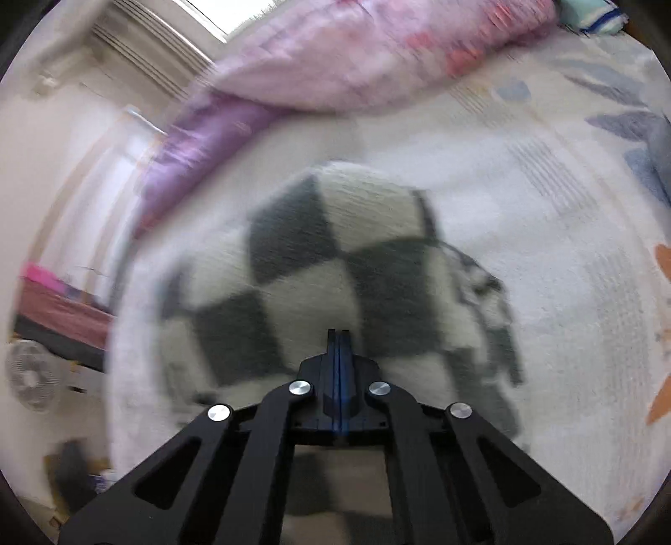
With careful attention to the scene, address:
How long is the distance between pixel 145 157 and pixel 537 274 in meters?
2.94

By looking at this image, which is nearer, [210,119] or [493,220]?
[493,220]

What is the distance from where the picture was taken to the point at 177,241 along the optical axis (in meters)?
0.64

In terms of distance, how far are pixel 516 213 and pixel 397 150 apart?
0.19 m

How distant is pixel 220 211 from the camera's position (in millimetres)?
541

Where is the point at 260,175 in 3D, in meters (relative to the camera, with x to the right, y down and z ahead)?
(-0.159, -0.206, 0.505)

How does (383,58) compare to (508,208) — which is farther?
(383,58)

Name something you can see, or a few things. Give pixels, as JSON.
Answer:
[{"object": "sweater", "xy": [336, 268]}]

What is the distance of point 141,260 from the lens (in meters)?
0.81

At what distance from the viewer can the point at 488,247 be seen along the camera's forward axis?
220 mm

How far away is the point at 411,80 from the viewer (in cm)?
32.2

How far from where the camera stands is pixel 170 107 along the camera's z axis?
2093 mm

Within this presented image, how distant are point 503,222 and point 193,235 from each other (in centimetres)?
64.3

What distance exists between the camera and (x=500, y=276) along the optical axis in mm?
204

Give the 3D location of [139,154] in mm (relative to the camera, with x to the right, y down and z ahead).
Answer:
(-1956, -1189, 1819)

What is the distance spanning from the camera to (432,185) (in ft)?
0.92

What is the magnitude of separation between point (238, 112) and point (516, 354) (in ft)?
2.58
